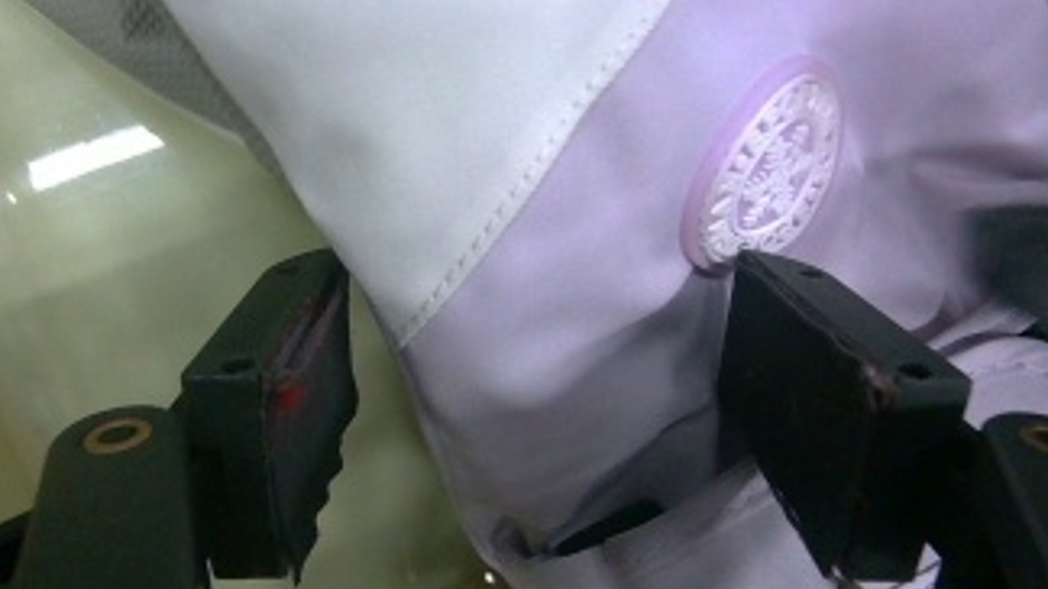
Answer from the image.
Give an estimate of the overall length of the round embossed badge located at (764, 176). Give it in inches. 1.1 inches
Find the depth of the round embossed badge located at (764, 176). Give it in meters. 0.084 meters
